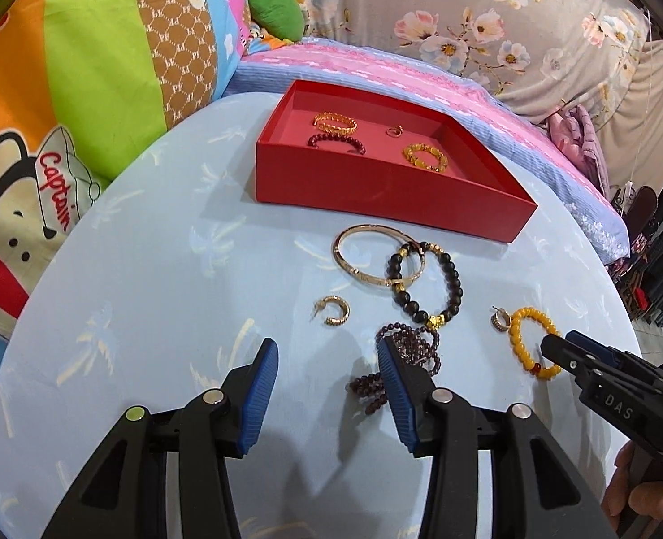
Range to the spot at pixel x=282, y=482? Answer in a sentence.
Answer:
The spot at pixel x=282, y=482 sits about 92 mm away.
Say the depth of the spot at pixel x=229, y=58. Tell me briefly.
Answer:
Maybe 363 mm.
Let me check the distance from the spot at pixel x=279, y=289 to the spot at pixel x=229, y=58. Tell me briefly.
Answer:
roughly 468 mm
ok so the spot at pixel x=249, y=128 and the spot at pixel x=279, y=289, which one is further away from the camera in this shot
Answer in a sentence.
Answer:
The spot at pixel x=249, y=128 is the farther one.
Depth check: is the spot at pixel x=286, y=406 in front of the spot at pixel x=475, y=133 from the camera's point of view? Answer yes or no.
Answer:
Yes.
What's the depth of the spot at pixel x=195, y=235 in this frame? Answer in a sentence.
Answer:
It's about 168 mm away.
